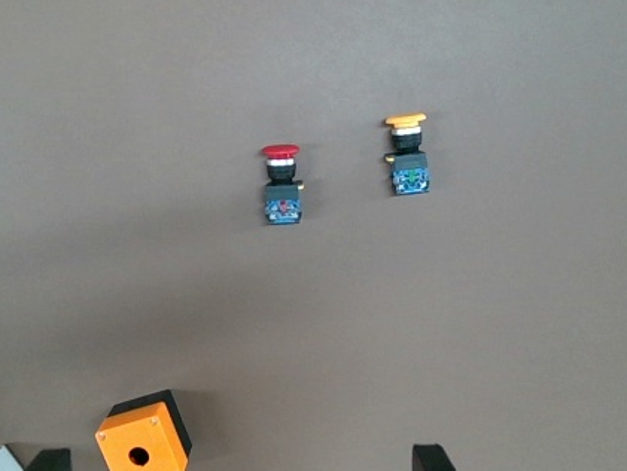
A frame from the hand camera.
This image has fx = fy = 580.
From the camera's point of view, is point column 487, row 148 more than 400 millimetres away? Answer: Yes
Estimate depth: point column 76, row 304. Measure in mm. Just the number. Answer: 618
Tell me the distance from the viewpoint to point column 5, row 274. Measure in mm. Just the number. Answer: 610
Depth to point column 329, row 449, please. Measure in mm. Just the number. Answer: 659
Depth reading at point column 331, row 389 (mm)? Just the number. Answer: 644
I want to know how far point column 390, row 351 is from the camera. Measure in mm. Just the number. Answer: 638
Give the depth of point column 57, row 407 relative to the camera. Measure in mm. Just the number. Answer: 640
